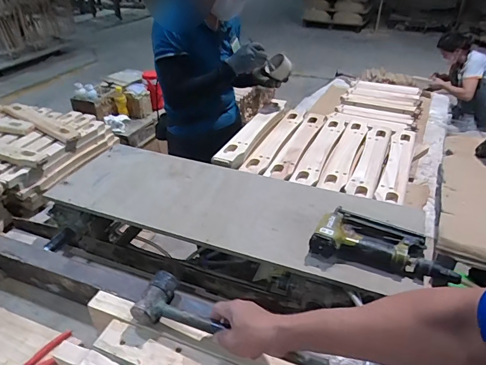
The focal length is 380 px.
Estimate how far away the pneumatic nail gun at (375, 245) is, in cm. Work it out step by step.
Edges: (309, 240), (461, 276)
Physical size ≈ 30.3 cm
Size in the image = sqrt((461 - 309)^2 + (276 - 240)^2) = 156 px
Depth = focal length * physical size / size in the image = 380 * 30.3 / 156 = 73.8 cm
